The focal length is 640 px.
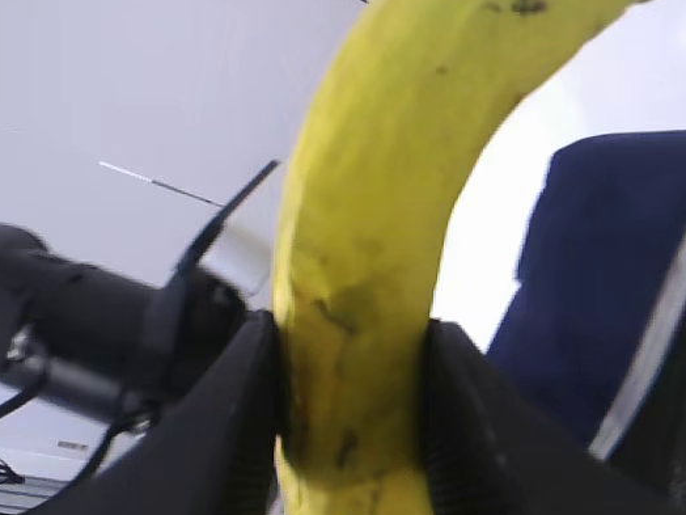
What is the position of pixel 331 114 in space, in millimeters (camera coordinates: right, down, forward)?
(-2, -22, 97)

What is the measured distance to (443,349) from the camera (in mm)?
103

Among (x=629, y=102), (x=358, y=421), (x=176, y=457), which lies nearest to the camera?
(x=176, y=457)

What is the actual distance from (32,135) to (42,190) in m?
0.081

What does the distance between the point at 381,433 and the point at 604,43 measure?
49.3 centimetres

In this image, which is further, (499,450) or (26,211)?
(26,211)

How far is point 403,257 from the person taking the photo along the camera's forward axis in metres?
0.101

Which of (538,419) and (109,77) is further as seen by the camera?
(109,77)

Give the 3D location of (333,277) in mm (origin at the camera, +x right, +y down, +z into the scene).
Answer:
(-2, 3, 101)

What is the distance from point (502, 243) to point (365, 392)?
0.463 m

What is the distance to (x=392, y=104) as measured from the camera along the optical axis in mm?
94

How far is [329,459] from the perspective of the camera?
0.359 ft

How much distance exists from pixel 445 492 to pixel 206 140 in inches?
37.88

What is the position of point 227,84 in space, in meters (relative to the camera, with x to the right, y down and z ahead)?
(-0.180, -0.269, 0.993)

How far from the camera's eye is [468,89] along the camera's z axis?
94 millimetres

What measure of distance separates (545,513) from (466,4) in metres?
0.066

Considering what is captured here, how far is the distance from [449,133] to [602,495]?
0.053m

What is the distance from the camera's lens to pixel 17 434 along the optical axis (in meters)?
0.985

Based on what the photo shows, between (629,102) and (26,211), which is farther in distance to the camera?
(26,211)

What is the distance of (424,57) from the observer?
92 mm

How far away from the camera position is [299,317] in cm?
10.4

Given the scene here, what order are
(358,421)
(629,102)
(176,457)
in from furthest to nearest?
(629,102), (358,421), (176,457)

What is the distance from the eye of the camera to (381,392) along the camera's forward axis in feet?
0.346
